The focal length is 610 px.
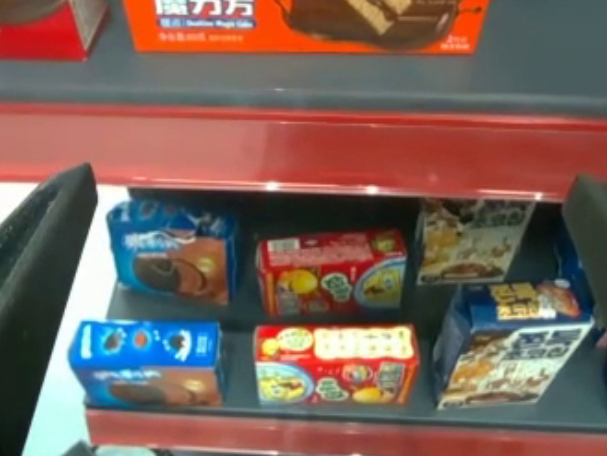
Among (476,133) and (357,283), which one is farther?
(357,283)

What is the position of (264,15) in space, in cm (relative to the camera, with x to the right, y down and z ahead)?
(-1.8, -9.9, 28.4)

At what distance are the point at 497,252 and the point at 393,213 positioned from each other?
110 mm

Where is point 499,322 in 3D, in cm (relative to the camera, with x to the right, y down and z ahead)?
(15.4, 7.4, 48.8)

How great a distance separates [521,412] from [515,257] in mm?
172

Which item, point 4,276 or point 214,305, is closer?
point 4,276

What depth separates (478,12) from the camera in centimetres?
28.6

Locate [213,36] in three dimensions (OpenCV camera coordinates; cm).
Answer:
(-4.4, -9.3, 29.3)

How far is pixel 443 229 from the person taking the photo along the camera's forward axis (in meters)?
0.588

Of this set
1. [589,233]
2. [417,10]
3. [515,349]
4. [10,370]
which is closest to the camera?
[10,370]

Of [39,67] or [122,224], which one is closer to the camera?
[39,67]

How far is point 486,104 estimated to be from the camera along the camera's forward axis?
288 mm

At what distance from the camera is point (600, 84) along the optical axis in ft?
0.977

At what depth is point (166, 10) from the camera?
28.3cm

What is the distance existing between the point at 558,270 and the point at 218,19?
1.669 ft

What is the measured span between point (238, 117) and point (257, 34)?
0.146 feet

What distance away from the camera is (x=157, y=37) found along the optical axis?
29.4 cm

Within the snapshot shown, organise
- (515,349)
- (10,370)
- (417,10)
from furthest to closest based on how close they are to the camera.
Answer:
1. (515,349)
2. (417,10)
3. (10,370)

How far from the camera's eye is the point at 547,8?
1.105 feet

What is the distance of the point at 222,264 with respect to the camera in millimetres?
581

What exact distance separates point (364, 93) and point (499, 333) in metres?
0.286

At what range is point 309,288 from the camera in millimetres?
591

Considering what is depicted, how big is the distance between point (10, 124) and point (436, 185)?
0.206 metres
